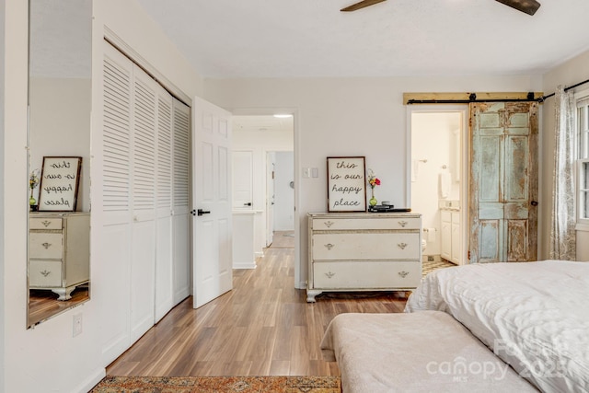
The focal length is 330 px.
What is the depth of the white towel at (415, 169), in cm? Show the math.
Endpoints: (415, 159), (414, 182)
Real span ≈ 38.1 cm
Span in pixels = √((415 − 414)² + (182 − 159)²) = 23 px
Depth = focal length × real span ÷ span in pixels = 330 × 38.1 ÷ 23 = 546.7 cm
